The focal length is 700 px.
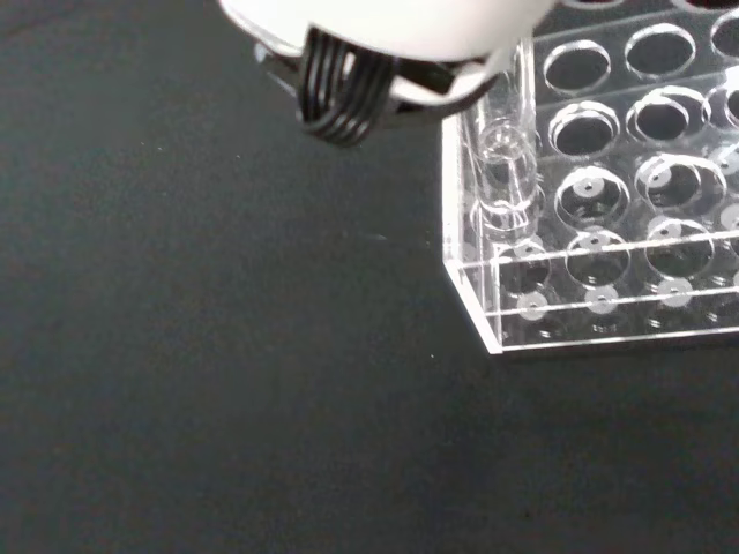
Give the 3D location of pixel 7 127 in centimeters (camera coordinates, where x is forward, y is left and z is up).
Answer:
(41.0, 21.0, 8.7)

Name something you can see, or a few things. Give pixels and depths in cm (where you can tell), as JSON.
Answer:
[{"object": "clear test tube", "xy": [505, 173]}, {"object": "rack", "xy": [601, 305], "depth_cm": 25.2}]

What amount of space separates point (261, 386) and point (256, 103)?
150 millimetres

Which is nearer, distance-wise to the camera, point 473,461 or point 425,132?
point 473,461

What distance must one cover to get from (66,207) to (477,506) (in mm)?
257

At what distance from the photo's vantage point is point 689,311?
0.245 metres

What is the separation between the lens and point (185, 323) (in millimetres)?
310

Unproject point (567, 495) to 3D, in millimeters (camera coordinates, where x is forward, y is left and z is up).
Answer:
(232, -63, -71)

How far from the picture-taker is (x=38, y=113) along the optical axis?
0.407 metres

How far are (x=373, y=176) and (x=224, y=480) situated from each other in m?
0.142

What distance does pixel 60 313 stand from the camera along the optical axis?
336mm

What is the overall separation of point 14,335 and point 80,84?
0.154 metres

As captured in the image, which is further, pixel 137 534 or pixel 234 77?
pixel 234 77

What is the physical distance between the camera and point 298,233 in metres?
0.312

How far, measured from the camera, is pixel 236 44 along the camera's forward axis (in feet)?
1.246

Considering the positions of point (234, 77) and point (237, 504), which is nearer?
point (237, 504)

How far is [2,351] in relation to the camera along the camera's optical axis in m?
0.336

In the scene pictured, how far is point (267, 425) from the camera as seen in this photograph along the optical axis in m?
0.277
